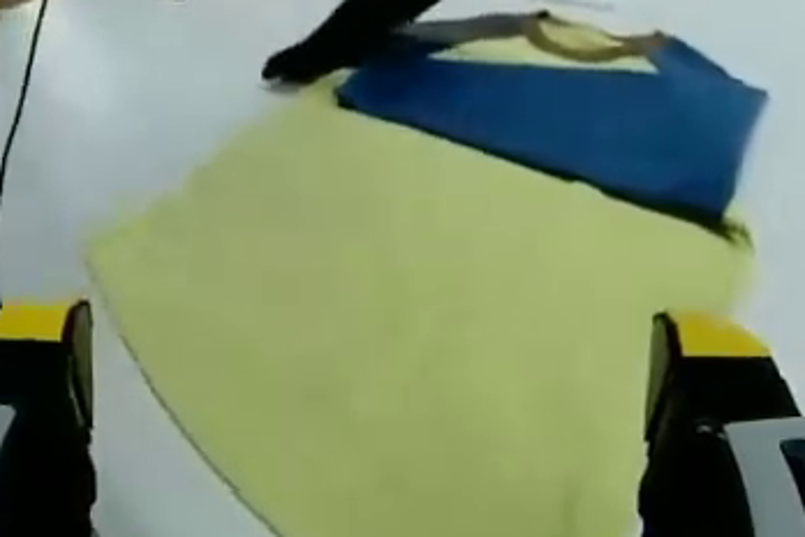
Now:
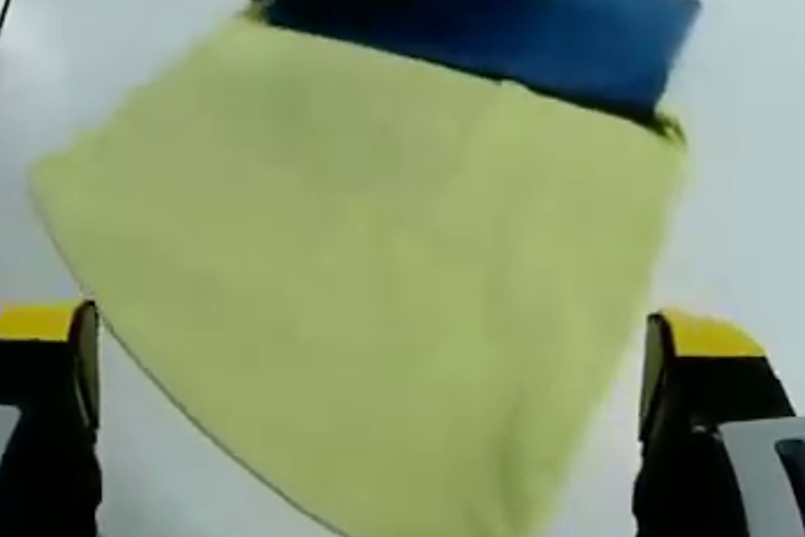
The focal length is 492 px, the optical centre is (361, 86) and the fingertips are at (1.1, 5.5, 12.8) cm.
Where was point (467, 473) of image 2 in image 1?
out of view
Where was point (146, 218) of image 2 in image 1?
[205, 296]
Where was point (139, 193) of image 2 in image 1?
[198, 269]
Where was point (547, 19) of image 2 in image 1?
[613, 112]
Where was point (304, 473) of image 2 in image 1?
out of view
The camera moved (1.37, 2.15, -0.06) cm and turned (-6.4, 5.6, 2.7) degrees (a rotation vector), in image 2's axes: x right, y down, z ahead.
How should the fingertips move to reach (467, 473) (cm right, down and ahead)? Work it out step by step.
Match in image 1: out of view, so can't triangulate
Depth by eye: about 12.6 cm
Right of the camera: about 3.6 cm
Down from the camera: about 13.2 cm
From the fingertips = (right, down, depth) - fingertips = (3.6, 13.2, 12.6) - (1.1, 5.5, 12.8) = (2.5, 7.7, -0.2) cm
Between the fingers? no
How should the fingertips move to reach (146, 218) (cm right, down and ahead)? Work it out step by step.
Match in image 1: (205, 296)
Lens distortion: too large to triangulate
Depth by eye: about 25.1 cm
Right of the camera: about -12.0 cm
Down from the camera: about 7.4 cm
From the fingertips = (right, down, depth) - fingertips = (-12.0, 7.4, 25.1) - (1.1, 5.5, 12.8) = (-13.1, 1.9, 12.3) cm
Between the fingers? no
